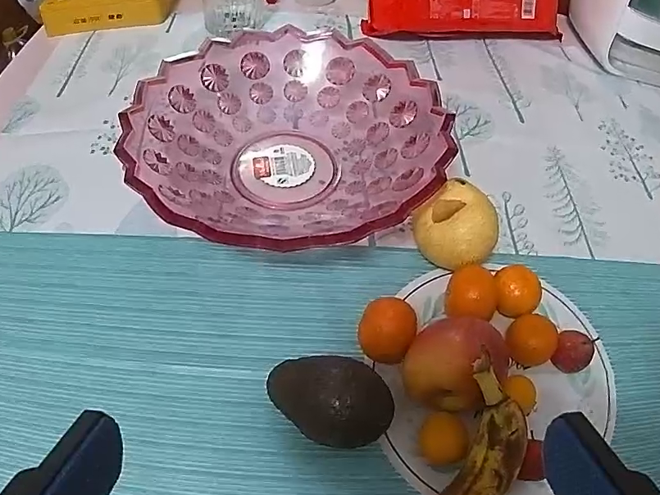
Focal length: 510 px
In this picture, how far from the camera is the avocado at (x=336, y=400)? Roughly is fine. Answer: 29 cm.
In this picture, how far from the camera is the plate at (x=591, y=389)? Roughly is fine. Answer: 35 cm.
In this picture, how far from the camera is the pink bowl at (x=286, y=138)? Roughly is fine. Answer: 47 cm.
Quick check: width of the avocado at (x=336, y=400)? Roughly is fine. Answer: 7 cm.
